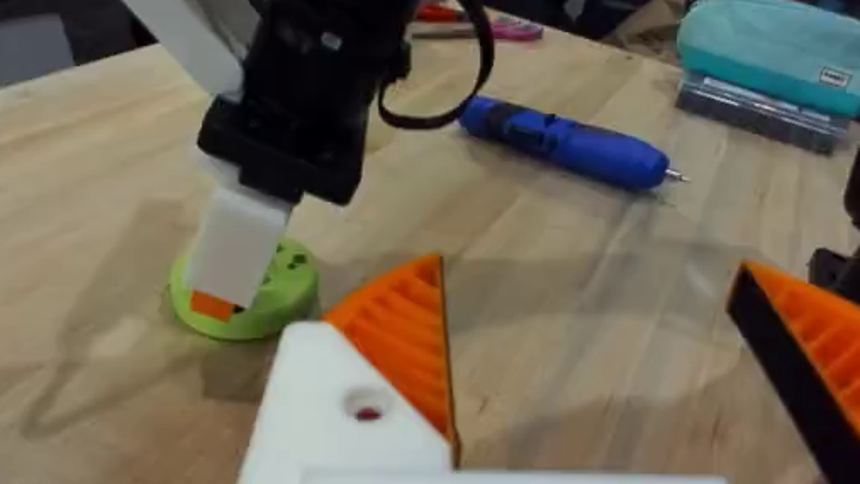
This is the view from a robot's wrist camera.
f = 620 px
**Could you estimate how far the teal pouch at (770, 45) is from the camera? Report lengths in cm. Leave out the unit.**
72.8

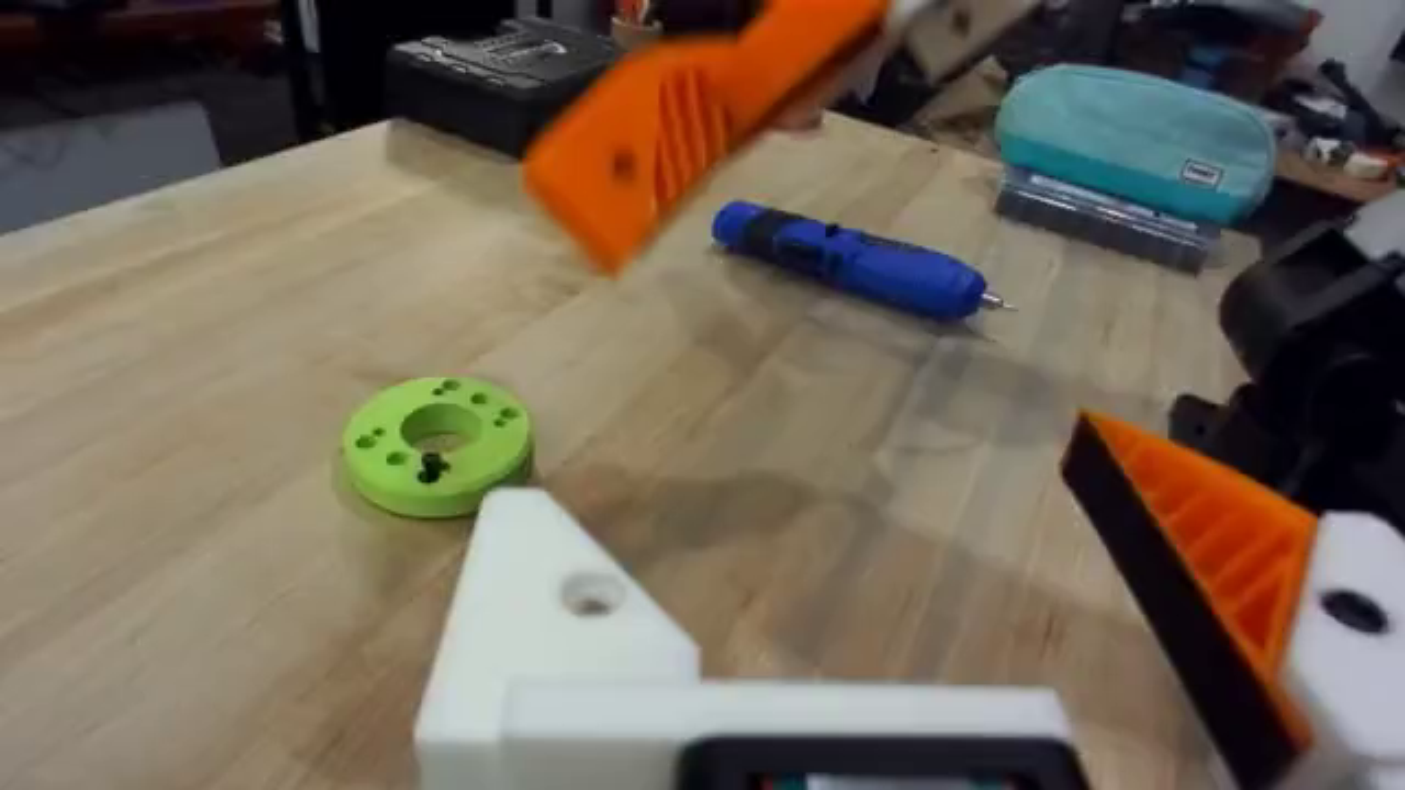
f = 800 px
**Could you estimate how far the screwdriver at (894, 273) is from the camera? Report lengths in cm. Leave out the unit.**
56.4

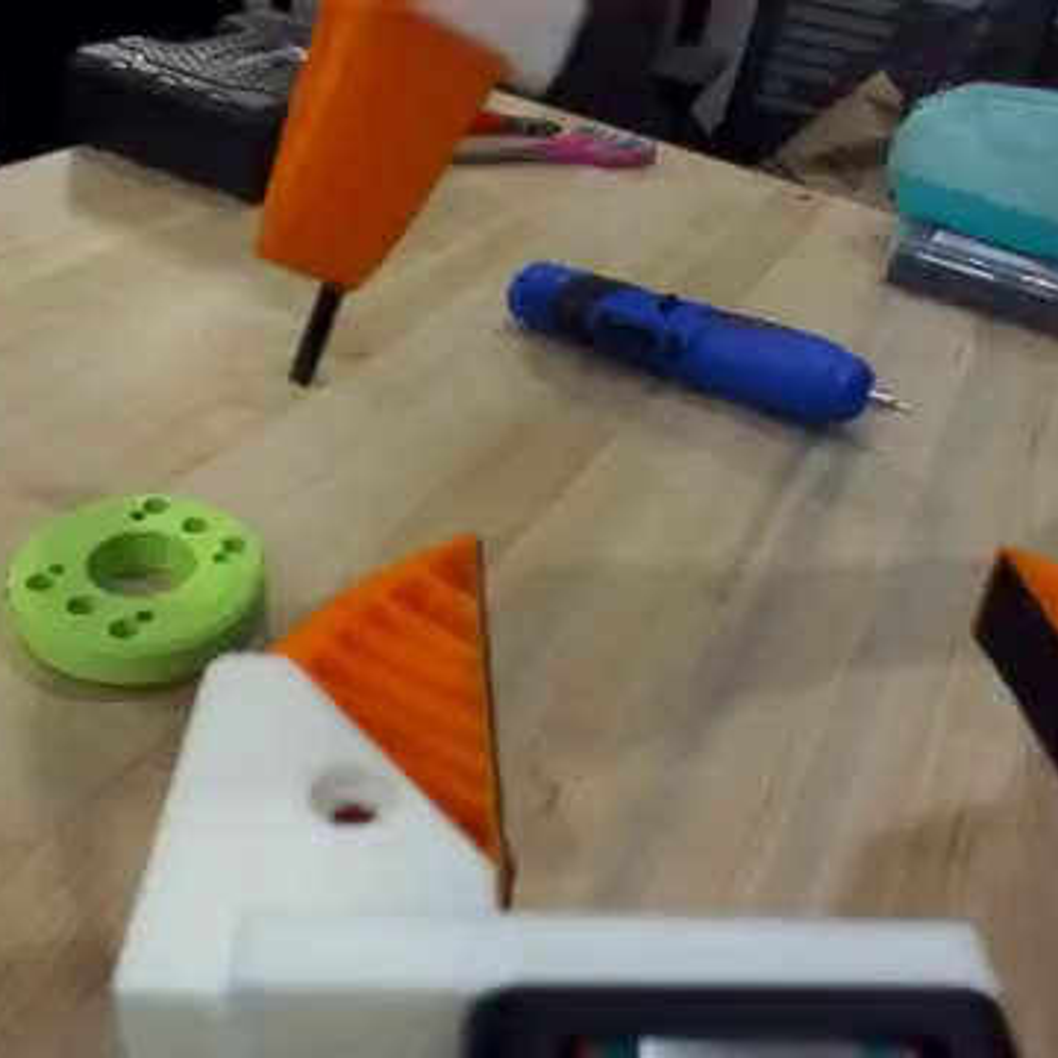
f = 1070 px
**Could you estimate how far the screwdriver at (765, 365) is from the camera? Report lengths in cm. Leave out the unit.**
56.2

